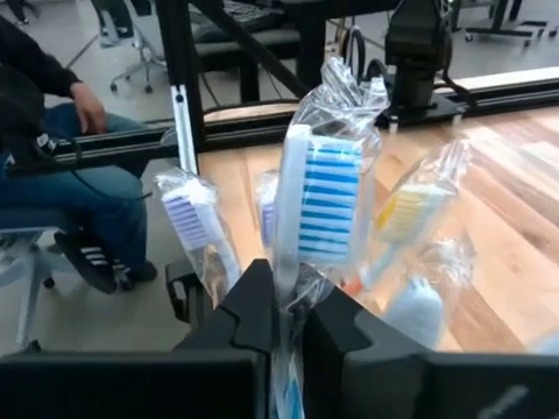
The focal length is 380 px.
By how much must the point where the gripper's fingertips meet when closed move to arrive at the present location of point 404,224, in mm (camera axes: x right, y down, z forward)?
(47, -13, 37)

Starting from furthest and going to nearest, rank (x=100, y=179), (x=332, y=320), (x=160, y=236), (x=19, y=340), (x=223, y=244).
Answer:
(x=160, y=236)
(x=19, y=340)
(x=100, y=179)
(x=223, y=244)
(x=332, y=320)

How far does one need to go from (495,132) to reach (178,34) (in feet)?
1.597

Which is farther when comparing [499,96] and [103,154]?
[499,96]

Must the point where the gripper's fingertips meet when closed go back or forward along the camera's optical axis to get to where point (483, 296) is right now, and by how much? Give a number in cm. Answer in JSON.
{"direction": "forward", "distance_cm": 23.5}

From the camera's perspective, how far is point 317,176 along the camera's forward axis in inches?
3.36

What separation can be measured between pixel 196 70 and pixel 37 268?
1.149 metres

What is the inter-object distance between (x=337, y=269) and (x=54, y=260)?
1.506 m

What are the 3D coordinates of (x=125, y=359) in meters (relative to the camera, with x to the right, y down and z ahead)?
(-0.015, 0.014, 0.034)

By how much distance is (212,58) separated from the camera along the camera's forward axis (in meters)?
0.859

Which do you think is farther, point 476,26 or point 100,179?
point 476,26

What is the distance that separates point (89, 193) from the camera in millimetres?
983

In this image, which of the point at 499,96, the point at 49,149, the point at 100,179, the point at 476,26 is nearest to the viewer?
the point at 49,149

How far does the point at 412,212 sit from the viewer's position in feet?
0.471

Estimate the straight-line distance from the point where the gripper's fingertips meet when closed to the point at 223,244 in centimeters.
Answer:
3.8

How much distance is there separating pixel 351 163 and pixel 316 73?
3.298 feet

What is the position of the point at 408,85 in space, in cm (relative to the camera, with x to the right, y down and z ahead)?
(19.8, -19.3, 60.8)

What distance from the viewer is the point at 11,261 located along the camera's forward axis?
130.9 cm

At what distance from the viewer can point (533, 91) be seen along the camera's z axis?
69.6 cm

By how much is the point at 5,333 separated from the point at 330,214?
1.589 meters

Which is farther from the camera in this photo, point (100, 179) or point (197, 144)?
point (100, 179)

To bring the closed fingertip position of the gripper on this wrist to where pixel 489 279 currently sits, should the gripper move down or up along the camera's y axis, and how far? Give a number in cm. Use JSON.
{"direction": "down", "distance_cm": 4.5}

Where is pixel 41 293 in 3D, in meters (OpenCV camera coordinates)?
(-0.937, 0.333, 1.396)

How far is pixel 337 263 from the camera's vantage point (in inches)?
3.43

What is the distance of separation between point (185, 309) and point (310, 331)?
0.315m

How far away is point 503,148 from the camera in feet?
1.839

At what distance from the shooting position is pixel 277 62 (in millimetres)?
528
